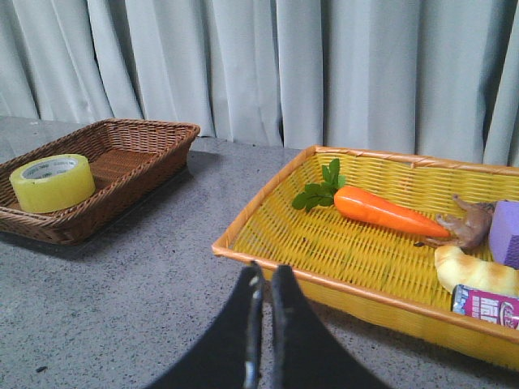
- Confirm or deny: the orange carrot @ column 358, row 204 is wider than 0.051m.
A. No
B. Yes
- A. No
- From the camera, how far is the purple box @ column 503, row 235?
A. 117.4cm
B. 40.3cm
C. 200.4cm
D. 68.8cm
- B. 40.3cm
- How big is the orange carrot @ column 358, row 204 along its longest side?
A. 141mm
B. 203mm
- A. 141mm
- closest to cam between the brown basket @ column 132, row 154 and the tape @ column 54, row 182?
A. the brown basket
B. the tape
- B. the tape
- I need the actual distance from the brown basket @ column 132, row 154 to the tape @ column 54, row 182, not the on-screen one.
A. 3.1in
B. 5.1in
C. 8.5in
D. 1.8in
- C. 8.5in
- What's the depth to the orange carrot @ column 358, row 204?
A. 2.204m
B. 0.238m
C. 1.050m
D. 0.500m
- D. 0.500m
